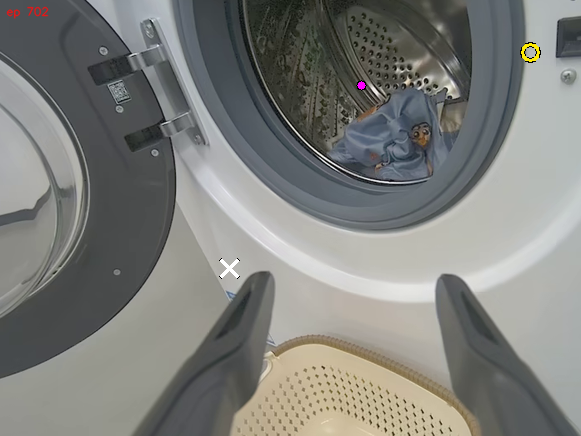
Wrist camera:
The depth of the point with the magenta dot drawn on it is 0.67 meters.
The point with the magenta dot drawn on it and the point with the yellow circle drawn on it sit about 0.47 meters from each other.
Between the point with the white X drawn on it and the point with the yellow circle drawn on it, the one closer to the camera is the point with the yellow circle drawn on it.
